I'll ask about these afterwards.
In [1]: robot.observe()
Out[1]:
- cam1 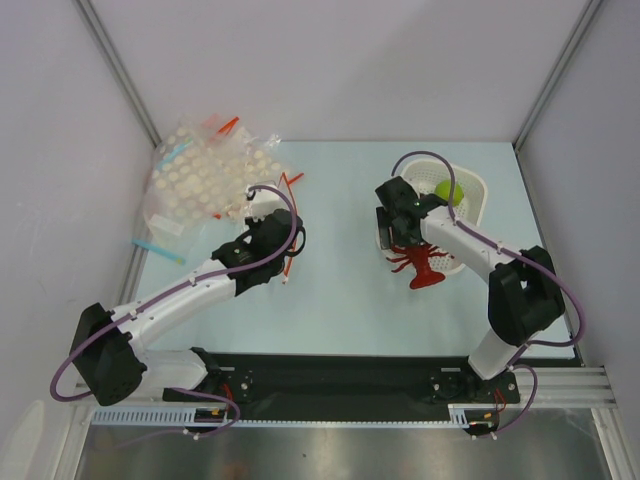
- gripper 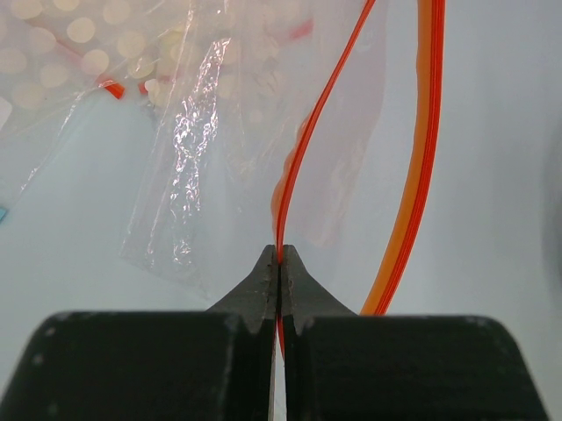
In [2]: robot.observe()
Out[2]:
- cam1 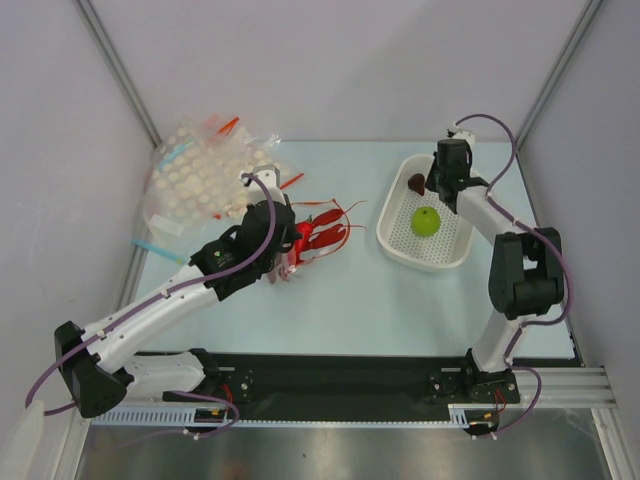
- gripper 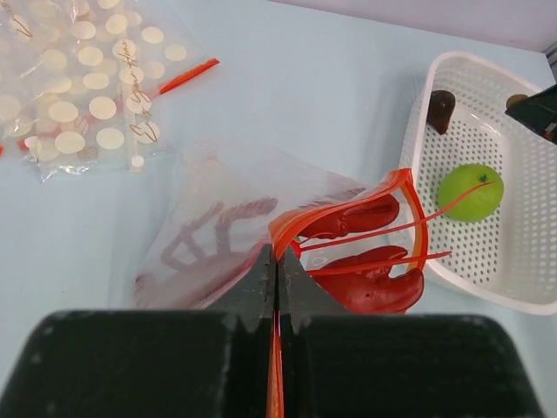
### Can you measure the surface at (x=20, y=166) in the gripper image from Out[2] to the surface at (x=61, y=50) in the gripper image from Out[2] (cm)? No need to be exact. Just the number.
16

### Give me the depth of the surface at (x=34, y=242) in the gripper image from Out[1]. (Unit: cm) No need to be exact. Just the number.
32

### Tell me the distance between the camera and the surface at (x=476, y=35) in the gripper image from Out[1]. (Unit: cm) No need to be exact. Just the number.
39

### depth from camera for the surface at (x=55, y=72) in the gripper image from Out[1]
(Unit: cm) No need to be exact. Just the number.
35

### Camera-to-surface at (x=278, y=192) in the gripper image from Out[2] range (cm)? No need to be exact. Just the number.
44

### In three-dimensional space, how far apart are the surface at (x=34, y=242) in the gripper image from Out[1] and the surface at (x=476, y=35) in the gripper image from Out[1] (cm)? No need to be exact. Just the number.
51

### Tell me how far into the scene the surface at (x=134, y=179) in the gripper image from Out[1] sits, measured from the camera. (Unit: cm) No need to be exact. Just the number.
34

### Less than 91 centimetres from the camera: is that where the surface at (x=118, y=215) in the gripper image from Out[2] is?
Yes.

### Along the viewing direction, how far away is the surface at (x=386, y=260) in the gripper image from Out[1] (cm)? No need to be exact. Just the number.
33

